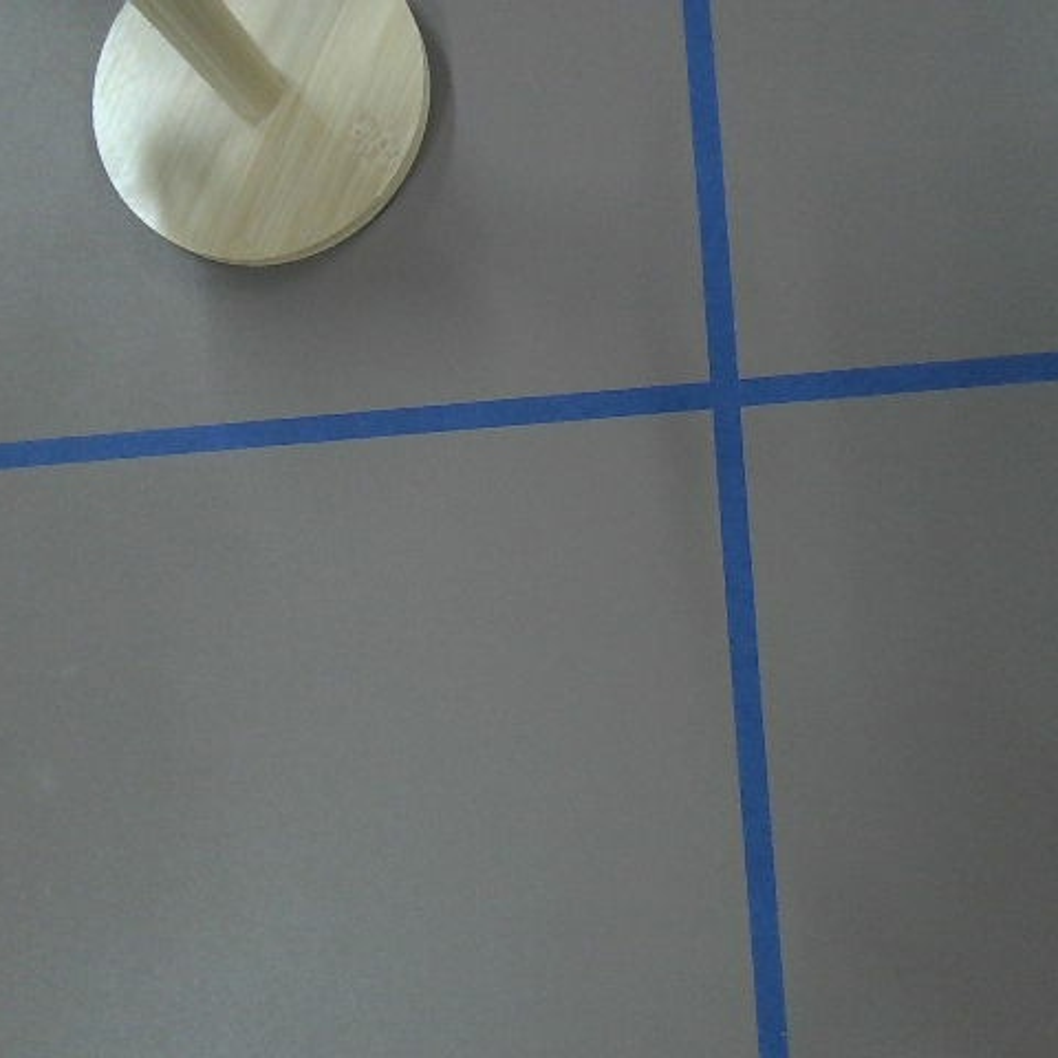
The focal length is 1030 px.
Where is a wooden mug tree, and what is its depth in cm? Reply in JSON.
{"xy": [256, 122], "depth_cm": 37.5}
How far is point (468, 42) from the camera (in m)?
0.383
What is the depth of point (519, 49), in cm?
38.2
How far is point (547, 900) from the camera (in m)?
0.370
